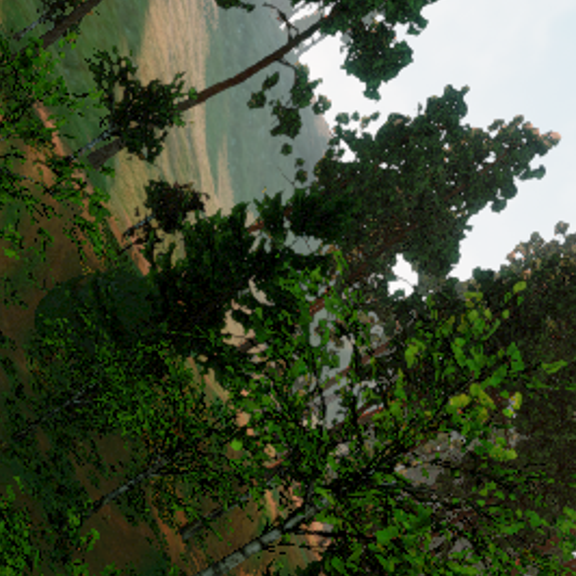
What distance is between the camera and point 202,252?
2686 cm

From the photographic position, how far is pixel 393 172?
161 ft

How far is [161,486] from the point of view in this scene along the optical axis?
31259mm

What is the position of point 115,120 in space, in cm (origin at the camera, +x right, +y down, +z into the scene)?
(-877, -824, 3506)

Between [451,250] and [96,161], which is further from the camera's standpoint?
[451,250]

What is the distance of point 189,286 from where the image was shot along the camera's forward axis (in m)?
27.8

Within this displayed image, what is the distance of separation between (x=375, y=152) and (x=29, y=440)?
3358cm

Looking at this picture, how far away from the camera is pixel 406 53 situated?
142ft

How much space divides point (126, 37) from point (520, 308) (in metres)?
40.3

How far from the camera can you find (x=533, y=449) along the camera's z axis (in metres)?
51.3

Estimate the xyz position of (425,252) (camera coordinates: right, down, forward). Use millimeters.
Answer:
(9819, -2296, 53761)

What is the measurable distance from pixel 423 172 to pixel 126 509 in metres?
34.1

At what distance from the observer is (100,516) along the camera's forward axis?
76.5ft

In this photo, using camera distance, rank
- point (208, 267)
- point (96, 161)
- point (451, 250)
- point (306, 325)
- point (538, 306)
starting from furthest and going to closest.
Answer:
point (451, 250) → point (538, 306) → point (96, 161) → point (208, 267) → point (306, 325)

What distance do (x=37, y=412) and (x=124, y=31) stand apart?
47.1m

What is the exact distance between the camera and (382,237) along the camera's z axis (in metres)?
59.9

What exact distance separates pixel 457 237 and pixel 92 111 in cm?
3052

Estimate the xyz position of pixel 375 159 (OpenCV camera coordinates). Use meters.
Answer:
(5.61, -8.42, 49.72)

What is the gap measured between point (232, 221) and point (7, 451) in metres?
11.5

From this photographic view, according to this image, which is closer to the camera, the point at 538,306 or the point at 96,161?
the point at 96,161

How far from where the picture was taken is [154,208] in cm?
4181

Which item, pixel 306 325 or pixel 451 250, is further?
pixel 451 250

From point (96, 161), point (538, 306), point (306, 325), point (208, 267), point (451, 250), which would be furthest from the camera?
point (451, 250)
